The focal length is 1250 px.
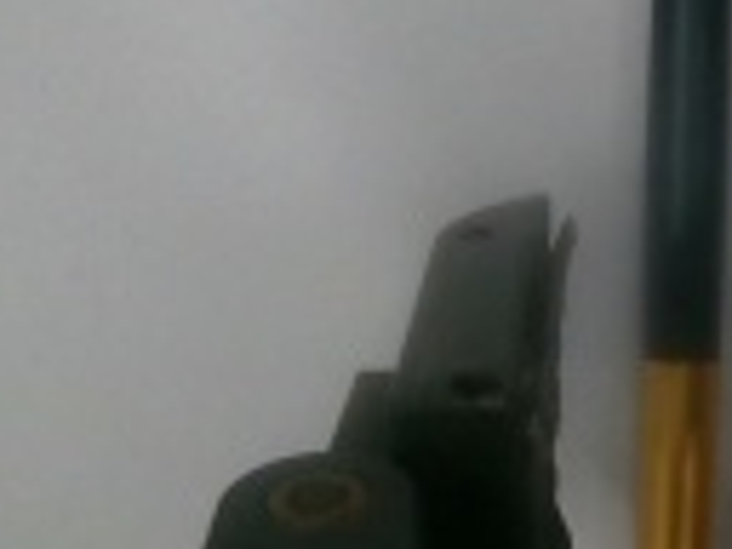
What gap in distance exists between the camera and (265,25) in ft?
0.413

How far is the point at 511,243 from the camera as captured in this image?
0.100 metres

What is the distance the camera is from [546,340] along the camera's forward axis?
8.9 cm

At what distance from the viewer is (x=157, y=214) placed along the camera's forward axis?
0.423ft

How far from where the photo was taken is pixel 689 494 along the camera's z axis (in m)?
0.117

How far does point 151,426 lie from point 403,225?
0.033 m

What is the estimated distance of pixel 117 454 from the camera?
0.131 m

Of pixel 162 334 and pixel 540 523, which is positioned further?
pixel 162 334

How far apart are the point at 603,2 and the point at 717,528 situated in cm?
5.4

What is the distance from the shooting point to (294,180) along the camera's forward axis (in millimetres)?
126

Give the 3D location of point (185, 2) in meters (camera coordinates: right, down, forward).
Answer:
(-0.017, -0.027, 0.127)

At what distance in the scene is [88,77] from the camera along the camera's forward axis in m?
0.129

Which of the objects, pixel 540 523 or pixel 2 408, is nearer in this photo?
pixel 540 523

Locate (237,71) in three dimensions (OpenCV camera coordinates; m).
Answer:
(-0.012, -0.020, 0.127)

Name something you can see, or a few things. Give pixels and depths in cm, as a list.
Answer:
- pencil (683, 82): 11.7 cm
